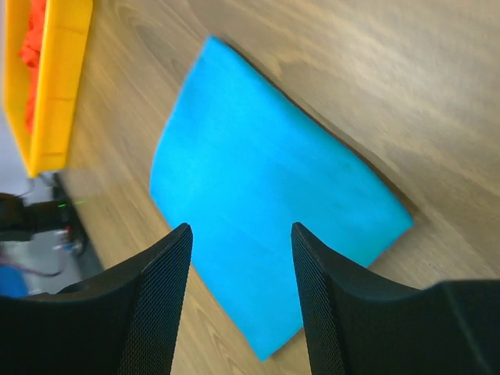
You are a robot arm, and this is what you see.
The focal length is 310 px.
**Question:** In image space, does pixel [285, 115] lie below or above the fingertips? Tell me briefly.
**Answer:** In the photo, pixel [285, 115] is above the fingertips.

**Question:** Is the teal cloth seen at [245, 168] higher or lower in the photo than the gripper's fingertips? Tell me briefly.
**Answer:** In the photo, the teal cloth seen at [245, 168] appears higher than the gripper's fingertips.

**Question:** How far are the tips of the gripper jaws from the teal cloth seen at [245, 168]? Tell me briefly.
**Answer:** From the fingertips, the distance to the teal cloth seen at [245, 168] comes to 0.123 meters.

